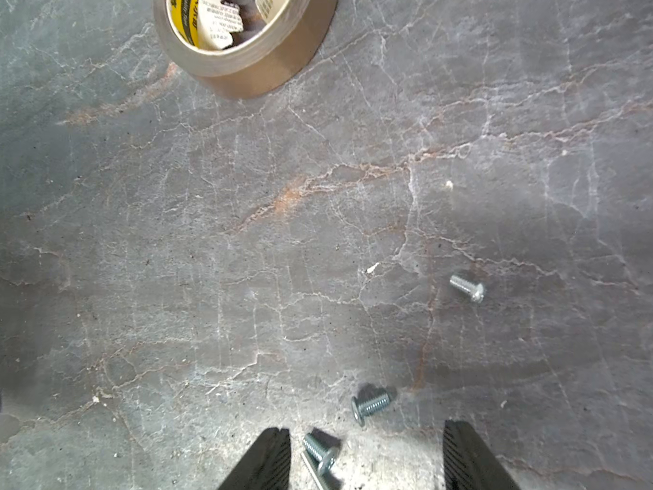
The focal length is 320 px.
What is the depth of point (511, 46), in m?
0.139
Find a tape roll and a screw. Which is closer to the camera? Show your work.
Tape roll: at (243, 70), depth ≈ 15.7 cm
Screw: at (474, 290), depth ≈ 12.9 cm
Comparison: 12.9 < 15.7
Answer: screw
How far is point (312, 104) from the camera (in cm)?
16.4
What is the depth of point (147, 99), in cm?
19.7
